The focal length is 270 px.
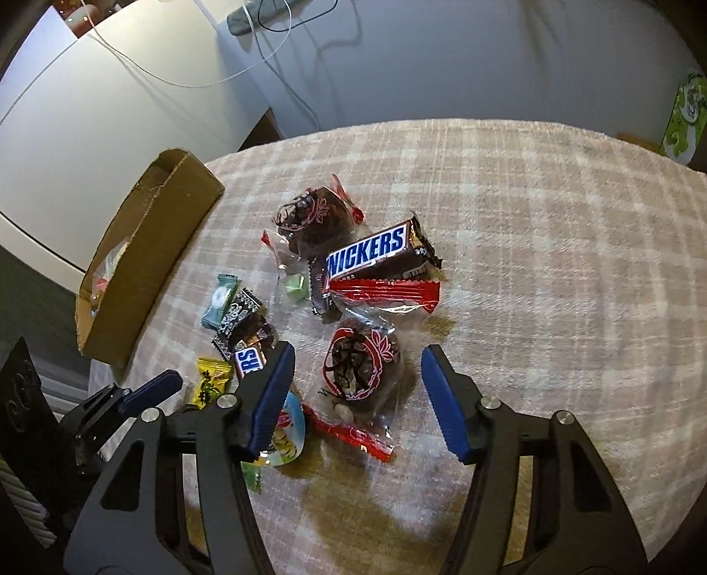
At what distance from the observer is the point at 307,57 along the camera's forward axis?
0.491 meters

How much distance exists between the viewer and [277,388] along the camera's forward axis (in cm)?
9.1

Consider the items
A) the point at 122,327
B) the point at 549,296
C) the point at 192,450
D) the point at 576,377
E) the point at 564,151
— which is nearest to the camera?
the point at 192,450

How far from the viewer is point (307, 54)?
1.590 feet

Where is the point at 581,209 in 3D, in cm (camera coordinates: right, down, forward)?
(15.0, -4.6, 12.8)

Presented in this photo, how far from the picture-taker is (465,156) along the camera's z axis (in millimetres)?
177

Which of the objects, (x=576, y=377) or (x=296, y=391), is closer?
(x=576, y=377)

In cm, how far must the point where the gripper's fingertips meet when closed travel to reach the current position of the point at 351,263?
5.0

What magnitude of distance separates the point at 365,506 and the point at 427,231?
0.164 m

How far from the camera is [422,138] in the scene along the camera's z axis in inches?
7.87

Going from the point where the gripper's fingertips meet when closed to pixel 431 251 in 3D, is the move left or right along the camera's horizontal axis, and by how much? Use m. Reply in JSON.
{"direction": "right", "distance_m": 0.039}

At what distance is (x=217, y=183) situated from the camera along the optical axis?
0.261m

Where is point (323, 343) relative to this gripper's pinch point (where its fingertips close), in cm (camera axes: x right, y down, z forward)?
(-2.0, 0.1, 2.8)

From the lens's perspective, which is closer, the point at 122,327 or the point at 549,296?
the point at 549,296

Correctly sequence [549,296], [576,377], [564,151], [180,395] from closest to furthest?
[576,377] → [549,296] → [564,151] → [180,395]

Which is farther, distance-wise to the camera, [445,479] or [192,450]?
[445,479]

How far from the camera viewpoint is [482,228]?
0.151m

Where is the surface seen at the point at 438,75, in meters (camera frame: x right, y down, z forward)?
(0.189, -0.458, 0.465)

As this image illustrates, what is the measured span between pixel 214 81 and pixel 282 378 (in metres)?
0.705

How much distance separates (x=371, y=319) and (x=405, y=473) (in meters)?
0.081

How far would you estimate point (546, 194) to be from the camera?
14.2 centimetres

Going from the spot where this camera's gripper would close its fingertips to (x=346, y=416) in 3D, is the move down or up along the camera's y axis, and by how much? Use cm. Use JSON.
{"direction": "down", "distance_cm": 2.9}

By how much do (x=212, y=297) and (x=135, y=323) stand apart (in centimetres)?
12.6

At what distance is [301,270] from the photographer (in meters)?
0.173

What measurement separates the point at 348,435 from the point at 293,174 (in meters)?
0.216

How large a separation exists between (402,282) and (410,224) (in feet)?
0.127

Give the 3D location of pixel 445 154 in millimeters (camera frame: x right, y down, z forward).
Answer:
(69, -95, 184)
